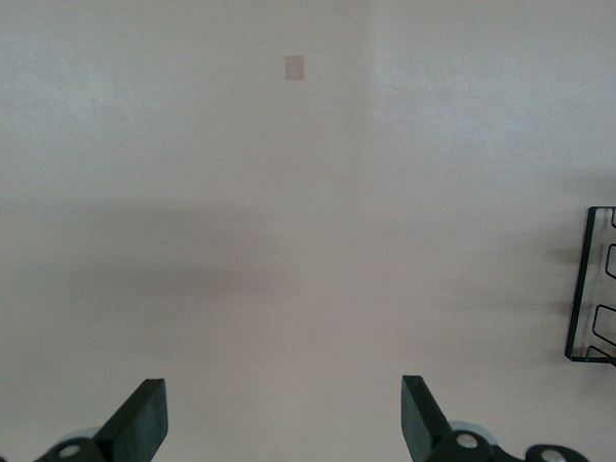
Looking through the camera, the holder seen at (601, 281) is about 55.2 centimeters away.
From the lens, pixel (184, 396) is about 60.4 centimeters away.
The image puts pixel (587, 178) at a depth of 52.7 centimeters.
